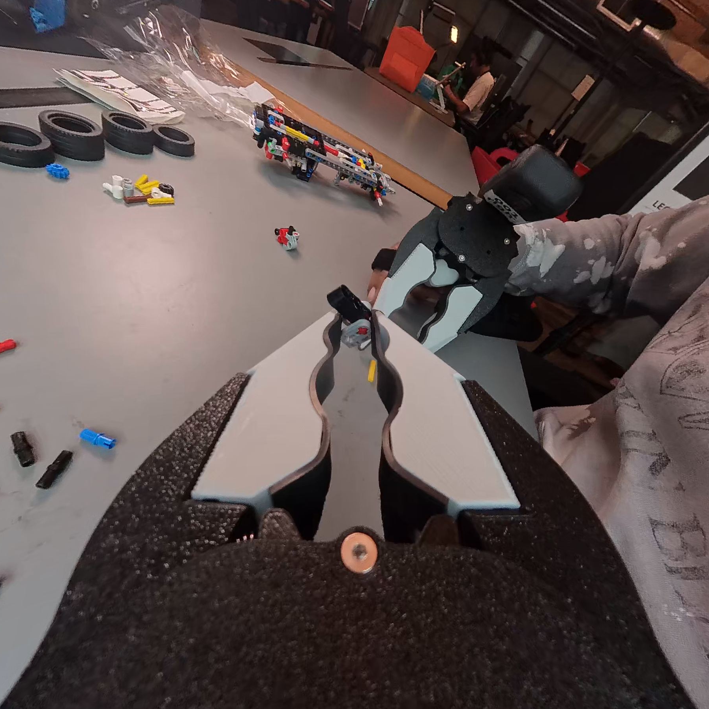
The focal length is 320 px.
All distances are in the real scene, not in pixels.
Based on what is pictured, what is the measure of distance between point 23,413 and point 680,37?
24.986 feet

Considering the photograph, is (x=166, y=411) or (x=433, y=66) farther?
(x=433, y=66)

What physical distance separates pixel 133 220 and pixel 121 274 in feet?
0.23

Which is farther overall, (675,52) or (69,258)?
(675,52)

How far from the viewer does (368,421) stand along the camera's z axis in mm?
238

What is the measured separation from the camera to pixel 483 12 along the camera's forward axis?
446.9cm

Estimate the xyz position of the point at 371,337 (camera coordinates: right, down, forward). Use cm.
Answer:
(0.7, -0.7, 13.3)

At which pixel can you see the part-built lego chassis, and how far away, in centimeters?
[321,153], 43.5 centimeters

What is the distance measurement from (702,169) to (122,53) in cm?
95.8

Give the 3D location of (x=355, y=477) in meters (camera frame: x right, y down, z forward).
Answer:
(0.001, 0.078, 0.205)

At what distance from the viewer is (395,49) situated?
84.38 inches

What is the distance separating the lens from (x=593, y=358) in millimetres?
2105

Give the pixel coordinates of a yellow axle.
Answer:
(372, 370)

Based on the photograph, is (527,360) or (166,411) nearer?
(166,411)

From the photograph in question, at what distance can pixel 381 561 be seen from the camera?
0.169ft

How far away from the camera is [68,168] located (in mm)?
272

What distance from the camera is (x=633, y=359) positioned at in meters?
1.68

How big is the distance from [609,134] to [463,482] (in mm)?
6857

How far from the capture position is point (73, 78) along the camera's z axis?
350mm
